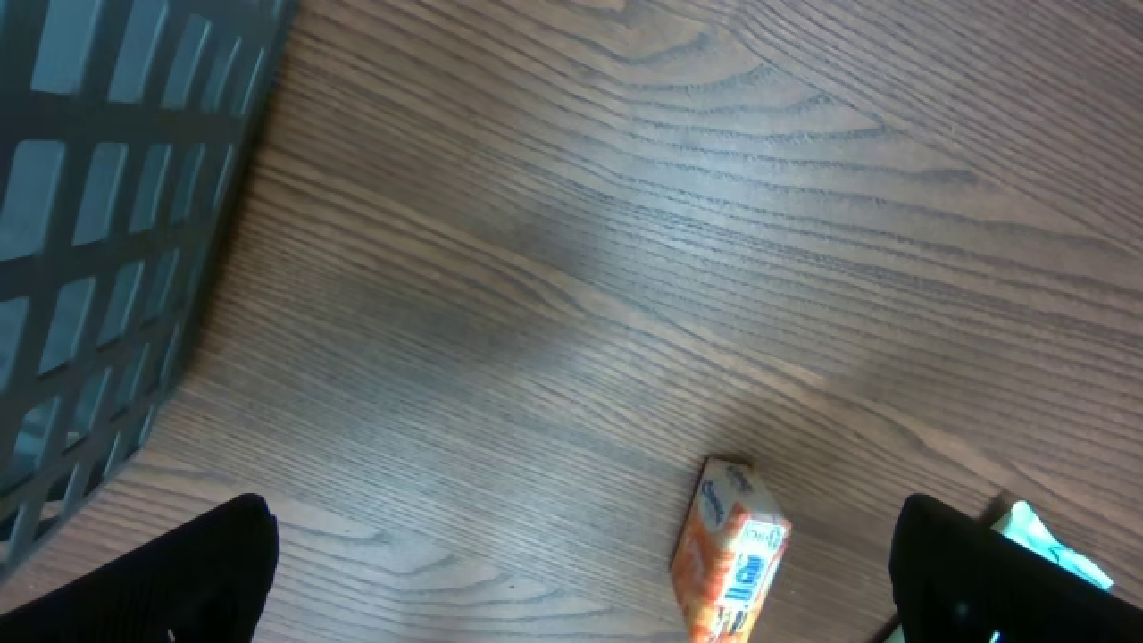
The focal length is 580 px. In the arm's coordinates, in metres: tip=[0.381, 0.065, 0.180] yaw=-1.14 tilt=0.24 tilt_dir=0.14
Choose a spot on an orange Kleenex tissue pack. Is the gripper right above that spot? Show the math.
Orange Kleenex tissue pack: at (736, 529)
Going straight down, the gripper lands at: (544, 307)
Gap right in the picture: about 0.083 m
Gap up in the picture: about -0.090 m
Picture right, in the arm's axes = (cos(yaw), sin(yaw)) = (cos(-1.14), sin(-1.14)) = (0.418, -0.909)
Picture up, in the arm's axes = (-sin(yaw), cos(yaw)) = (0.909, 0.418)
Move = gap right * picture right + gap up * picture up = 0.083 * (0.418, -0.909) + (-0.090) * (0.909, 0.418) = (-0.047, -0.113) m
New position = tip + move = (0.381, 0.065) + (-0.047, -0.113) = (0.334, -0.048) m
Distance to move = sqrt((-0.047)^2 + (-0.113)^2) = 0.122 m
Lined up (within 0.02 m)? 0.122 >= 0.02, so no
